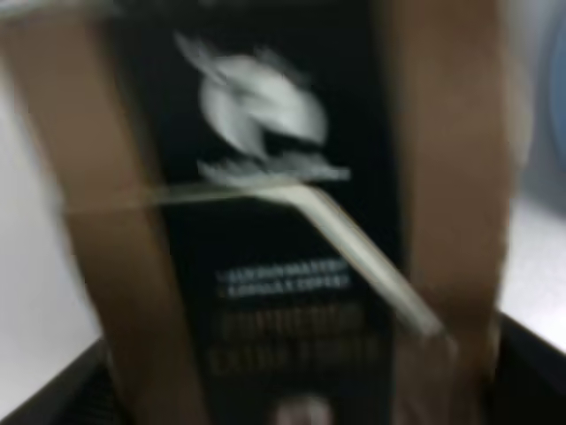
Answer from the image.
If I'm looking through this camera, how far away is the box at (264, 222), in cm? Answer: 8.1 centimeters.
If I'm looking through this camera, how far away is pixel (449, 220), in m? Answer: 0.080 meters.
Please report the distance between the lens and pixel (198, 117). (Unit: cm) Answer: 7.7 centimeters.
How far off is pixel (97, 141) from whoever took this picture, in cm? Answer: 7.8 centimeters.
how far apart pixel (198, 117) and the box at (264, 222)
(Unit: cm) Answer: 1.8 centimeters.
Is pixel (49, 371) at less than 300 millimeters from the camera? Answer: Yes.
